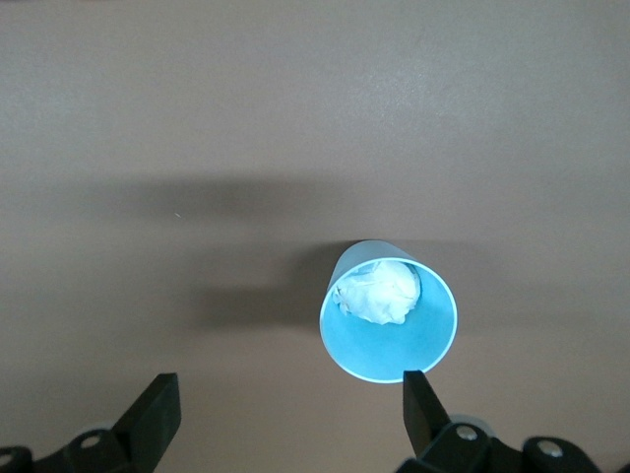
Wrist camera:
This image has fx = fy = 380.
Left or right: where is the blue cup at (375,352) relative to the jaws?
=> right
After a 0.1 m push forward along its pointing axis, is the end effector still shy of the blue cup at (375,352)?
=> no
